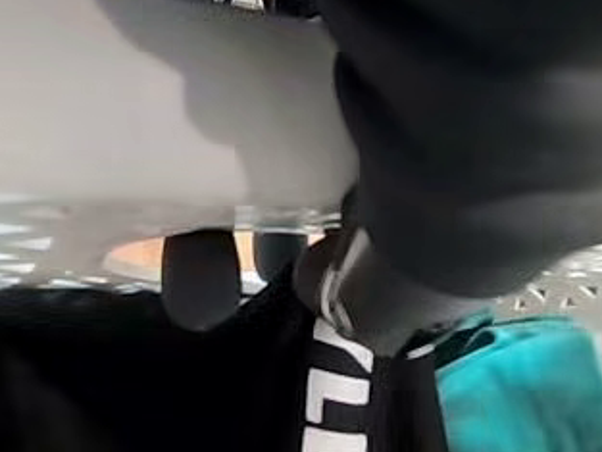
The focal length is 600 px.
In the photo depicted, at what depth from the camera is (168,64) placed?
6.7 centimetres

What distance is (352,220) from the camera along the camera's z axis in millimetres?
88

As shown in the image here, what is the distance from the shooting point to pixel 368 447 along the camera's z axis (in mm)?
139

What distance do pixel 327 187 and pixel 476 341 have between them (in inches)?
5.59

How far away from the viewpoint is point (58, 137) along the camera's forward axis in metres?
0.063

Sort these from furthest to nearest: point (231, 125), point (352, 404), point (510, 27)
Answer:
point (352, 404)
point (231, 125)
point (510, 27)

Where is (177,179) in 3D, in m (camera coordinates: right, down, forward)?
(-0.015, -0.006, 0.073)

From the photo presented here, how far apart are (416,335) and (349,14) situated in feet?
0.245

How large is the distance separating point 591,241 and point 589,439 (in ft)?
0.483

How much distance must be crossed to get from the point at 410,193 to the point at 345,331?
4.7cm

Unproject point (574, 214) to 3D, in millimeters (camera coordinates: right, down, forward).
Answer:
(29, -1, 67)

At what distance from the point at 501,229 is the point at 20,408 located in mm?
129

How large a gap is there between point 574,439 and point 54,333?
157mm

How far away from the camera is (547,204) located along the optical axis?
2.59 inches

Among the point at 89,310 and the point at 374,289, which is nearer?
the point at 374,289

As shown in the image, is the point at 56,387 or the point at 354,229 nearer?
the point at 354,229

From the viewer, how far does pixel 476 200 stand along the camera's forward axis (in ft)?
0.221

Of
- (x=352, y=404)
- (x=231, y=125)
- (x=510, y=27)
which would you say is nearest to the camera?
(x=510, y=27)

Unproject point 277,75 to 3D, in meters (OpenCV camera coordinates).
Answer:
(-0.003, -0.019, 0.074)

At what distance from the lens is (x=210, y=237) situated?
114 millimetres

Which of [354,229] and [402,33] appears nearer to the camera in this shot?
[402,33]

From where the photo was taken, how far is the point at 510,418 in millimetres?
192

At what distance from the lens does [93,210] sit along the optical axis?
7.6cm
